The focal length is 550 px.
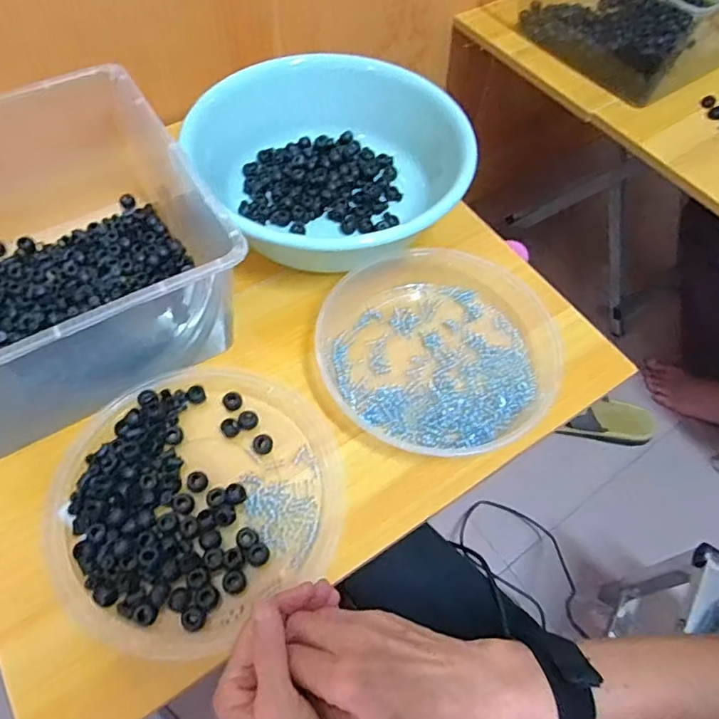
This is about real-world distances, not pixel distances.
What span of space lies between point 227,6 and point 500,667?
28.77 inches

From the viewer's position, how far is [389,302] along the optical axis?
0.574m

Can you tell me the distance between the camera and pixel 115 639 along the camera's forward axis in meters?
0.388

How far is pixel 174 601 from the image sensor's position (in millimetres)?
407

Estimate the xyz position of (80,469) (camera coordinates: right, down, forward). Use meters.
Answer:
(-0.235, 0.093, 0.464)

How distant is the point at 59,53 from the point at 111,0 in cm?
8.0

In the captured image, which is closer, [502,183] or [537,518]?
[537,518]

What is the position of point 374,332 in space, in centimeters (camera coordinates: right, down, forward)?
(1.5, -2.7, 55.6)

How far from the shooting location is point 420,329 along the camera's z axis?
562mm

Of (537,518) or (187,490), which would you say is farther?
(537,518)

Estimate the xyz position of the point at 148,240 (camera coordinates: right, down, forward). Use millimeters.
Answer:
(-229, -129, 597)

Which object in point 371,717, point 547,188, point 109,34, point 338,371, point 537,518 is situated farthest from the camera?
point 547,188

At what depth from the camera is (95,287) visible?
21.55 inches

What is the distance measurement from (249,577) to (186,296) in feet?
0.854

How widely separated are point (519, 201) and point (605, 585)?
30.09 inches

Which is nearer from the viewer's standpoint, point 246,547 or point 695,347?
point 246,547

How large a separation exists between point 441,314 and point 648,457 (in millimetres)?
684

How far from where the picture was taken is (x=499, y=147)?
1.142 meters

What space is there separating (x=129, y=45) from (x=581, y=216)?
84.0 cm

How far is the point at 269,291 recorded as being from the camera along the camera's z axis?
0.588 metres

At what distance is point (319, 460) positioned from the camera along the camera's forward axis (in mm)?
483

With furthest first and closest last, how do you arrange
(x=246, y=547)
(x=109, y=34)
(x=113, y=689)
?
1. (x=109, y=34)
2. (x=246, y=547)
3. (x=113, y=689)

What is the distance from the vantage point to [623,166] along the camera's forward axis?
947 mm
